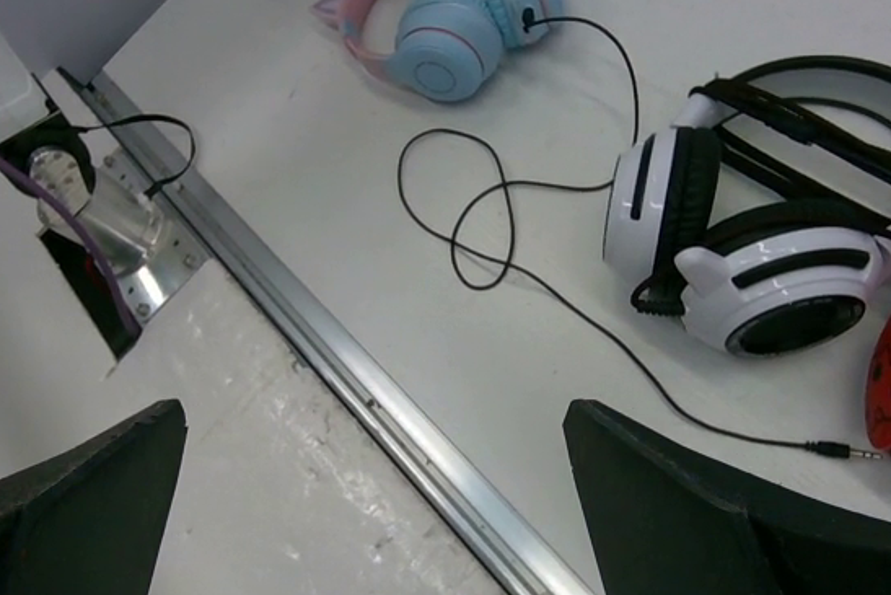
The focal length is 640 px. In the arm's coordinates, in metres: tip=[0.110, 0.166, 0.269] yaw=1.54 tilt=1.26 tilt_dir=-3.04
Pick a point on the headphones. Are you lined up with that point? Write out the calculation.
Headphones: pixel (772, 279)
Spot straight below the gripper: (553, 506)
Offset right in the picture ≈ 0.127 m
Offset up in the picture ≈ 0.092 m
Picture right, in the arm's axes = (cos(yaw), sin(yaw)) = (cos(1.54), sin(1.54)) = (0.031, 1.000)
Picture up, in the arm's axes = (-sin(yaw), cos(yaw)) = (-1.000, 0.031)
Move = offset right × picture right + offset up × picture up = 0.127 × (0.031, 1.000) + 0.092 × (-1.000, 0.031) = (-0.088, 0.130) m
Target = tip + move = (0.110, 0.166) + (-0.088, 0.130) = (0.022, 0.296) m
Length of the move = √((-0.088)² + 0.130²) = 0.157 m
Lined up (within 0.02 m)? 0.157 ≥ 0.02, so no
